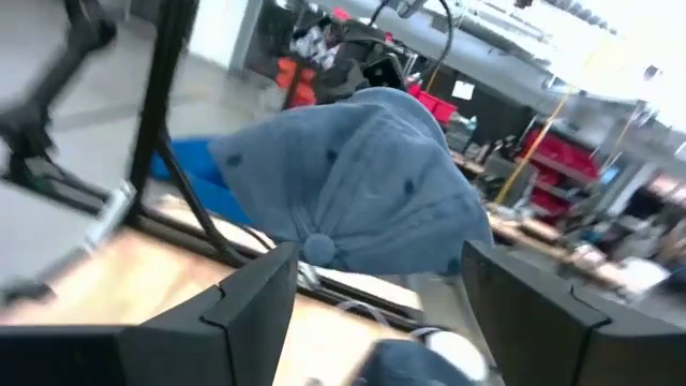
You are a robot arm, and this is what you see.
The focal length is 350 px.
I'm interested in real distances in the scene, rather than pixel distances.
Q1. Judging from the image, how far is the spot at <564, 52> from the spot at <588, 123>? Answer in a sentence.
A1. Measured point to point, the spot at <564, 52> and the spot at <588, 123> are 3.2 ft apart.

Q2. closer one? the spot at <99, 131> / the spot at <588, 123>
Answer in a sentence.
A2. Measured from the camera, the closer of the spot at <99, 131> and the spot at <588, 123> is the spot at <99, 131>.

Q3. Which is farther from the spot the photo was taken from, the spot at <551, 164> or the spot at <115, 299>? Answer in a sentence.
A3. In this photo, of the spot at <551, 164> and the spot at <115, 299>, the more distant one is the spot at <551, 164>.

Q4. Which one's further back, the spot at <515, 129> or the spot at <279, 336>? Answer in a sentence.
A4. Between the spot at <515, 129> and the spot at <279, 336>, the one lying at greater depth is the spot at <515, 129>.

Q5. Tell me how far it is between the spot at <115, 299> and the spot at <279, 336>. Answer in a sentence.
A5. The spot at <115, 299> and the spot at <279, 336> sit about 2.1 ft from each other.

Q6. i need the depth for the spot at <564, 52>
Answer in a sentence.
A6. In camera coordinates, the spot at <564, 52> has a depth of 13.9 ft.

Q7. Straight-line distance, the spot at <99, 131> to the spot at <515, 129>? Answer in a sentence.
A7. Taking depth into account, the spot at <99, 131> and the spot at <515, 129> are 15.4 ft apart.

